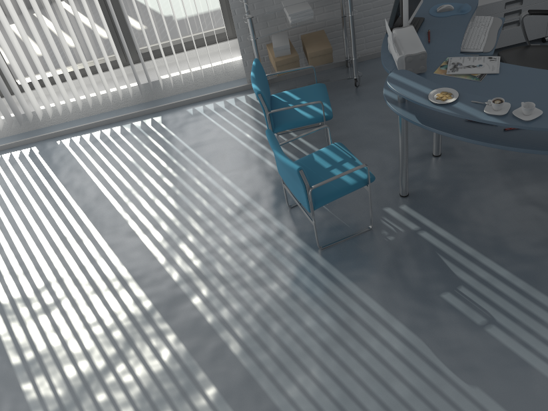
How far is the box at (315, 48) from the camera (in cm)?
504.7
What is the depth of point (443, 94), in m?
3.258
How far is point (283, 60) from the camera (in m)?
5.002
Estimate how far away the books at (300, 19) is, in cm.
485.5
